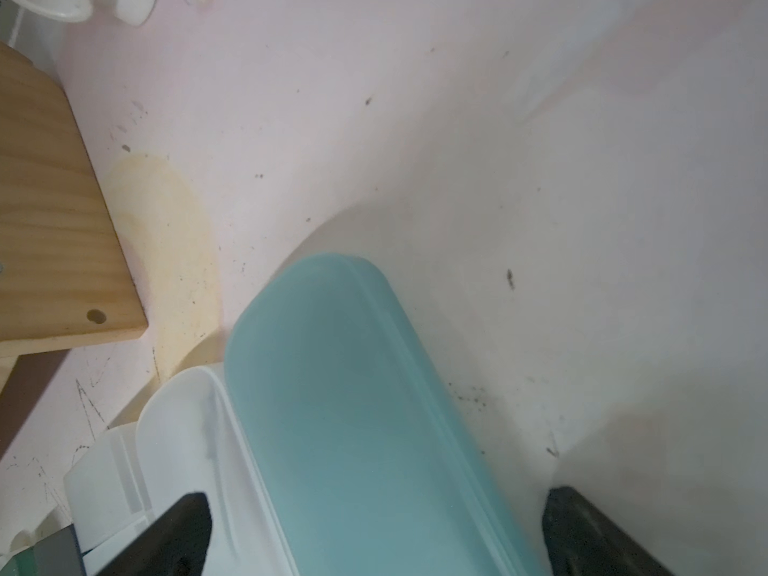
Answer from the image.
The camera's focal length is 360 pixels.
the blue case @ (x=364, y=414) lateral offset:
0.004 m to the left
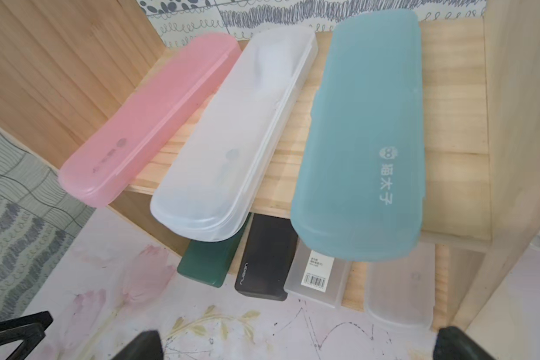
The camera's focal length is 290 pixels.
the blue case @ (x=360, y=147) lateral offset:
0.040 m to the right
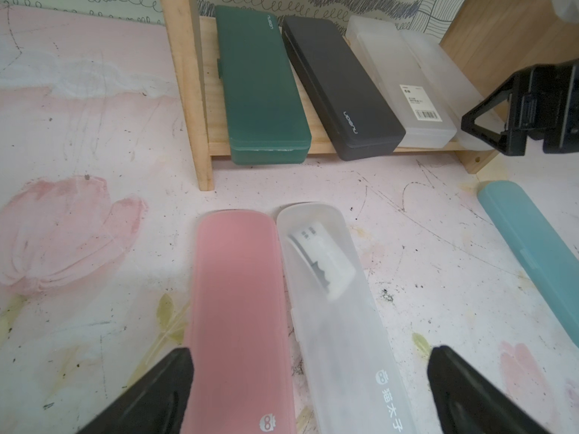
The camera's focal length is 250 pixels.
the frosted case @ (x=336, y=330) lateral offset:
0.024 m to the right
